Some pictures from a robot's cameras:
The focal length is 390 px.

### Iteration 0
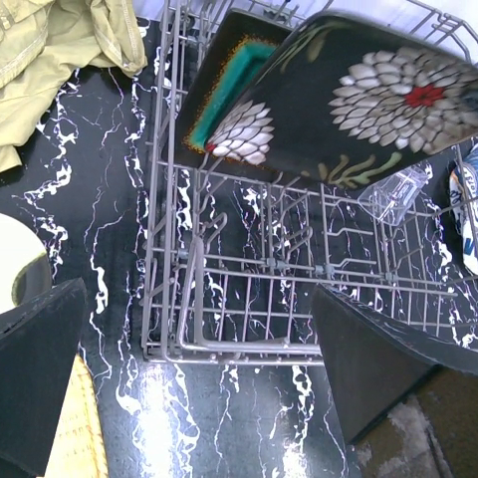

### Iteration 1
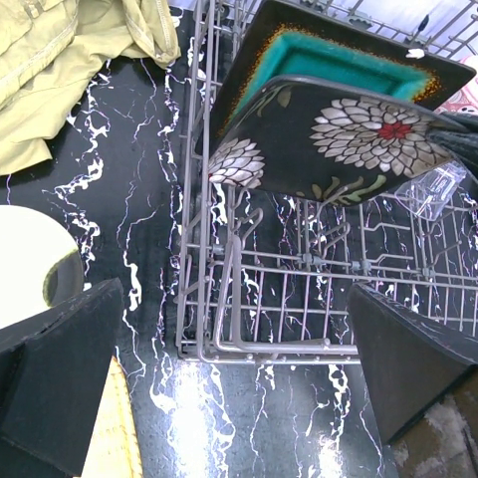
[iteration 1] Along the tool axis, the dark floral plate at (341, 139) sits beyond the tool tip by 20.3 centimeters.
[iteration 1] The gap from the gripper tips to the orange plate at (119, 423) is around 29.8 centimeters.
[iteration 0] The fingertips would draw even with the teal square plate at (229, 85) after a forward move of 26.1 centimeters.
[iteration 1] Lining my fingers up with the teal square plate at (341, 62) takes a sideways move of 8.6 centimeters right.
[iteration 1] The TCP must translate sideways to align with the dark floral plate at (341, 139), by 8.6 centimeters right.
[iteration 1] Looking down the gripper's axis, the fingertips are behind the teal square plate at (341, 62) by 25.5 centimeters.
